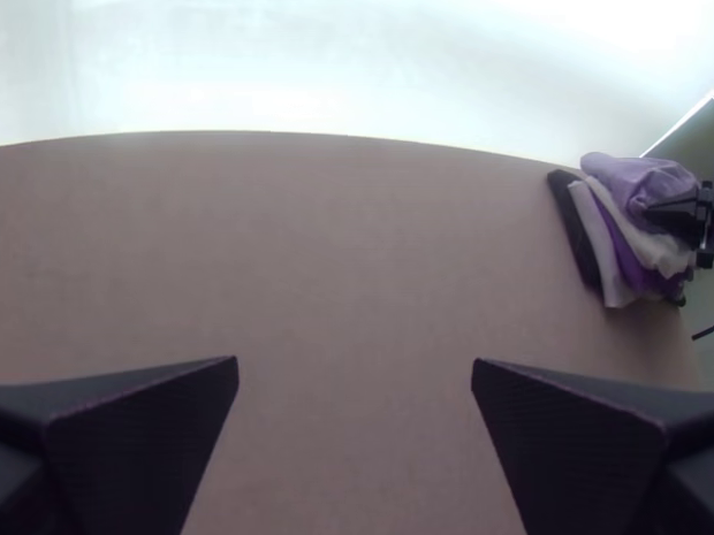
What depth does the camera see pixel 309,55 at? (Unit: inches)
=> 16.8 inches.
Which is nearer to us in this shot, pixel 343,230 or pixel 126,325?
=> Pixel 126,325.
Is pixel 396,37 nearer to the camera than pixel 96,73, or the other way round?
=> Pixel 96,73.
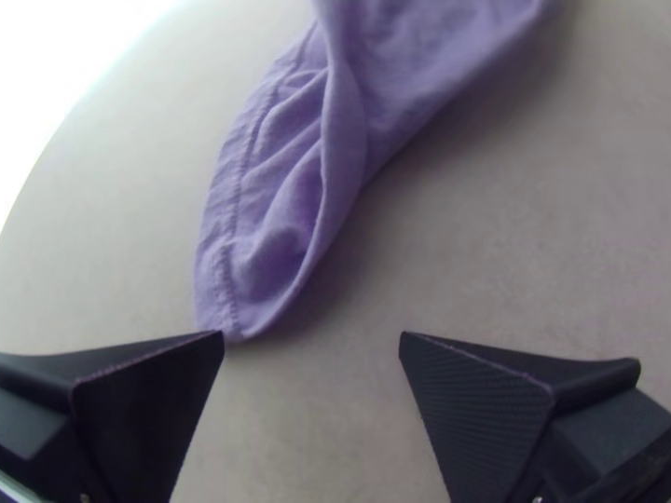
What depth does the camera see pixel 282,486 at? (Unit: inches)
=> 4.4 inches.
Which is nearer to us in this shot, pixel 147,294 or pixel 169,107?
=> Pixel 147,294.
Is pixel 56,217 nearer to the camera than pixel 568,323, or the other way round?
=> Pixel 568,323.
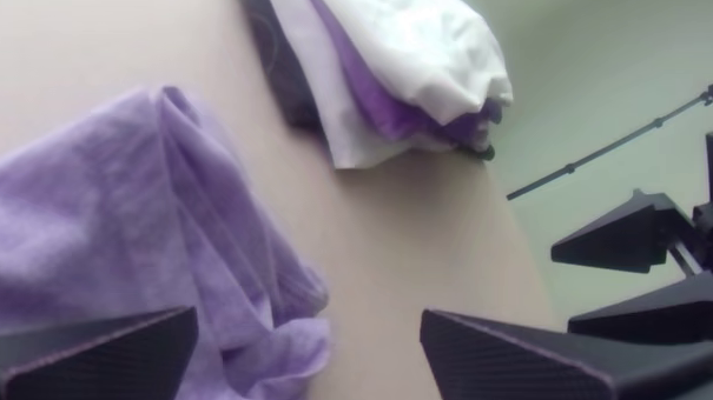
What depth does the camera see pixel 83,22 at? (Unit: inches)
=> 7.7 inches.
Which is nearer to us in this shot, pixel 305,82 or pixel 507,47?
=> Pixel 305,82.
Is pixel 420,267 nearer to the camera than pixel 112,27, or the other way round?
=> Pixel 112,27.
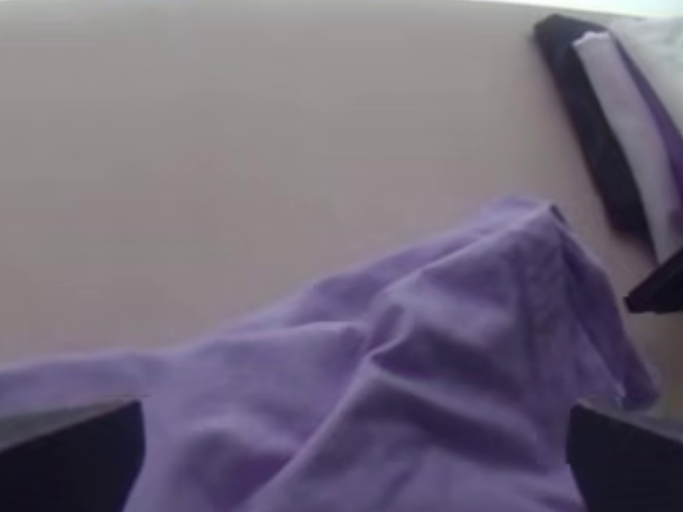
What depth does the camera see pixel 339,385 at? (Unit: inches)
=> 11.4 inches.
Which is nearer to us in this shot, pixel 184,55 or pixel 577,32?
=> Pixel 184,55.
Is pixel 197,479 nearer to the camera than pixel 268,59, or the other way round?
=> Pixel 197,479.
